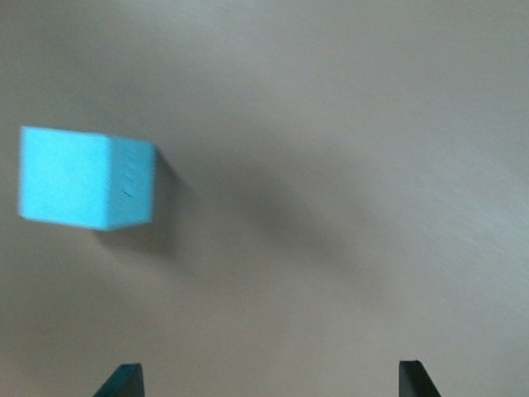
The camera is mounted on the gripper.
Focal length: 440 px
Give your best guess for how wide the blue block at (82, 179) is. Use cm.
Approx. 5.7cm

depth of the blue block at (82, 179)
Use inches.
Approx. 10.5in

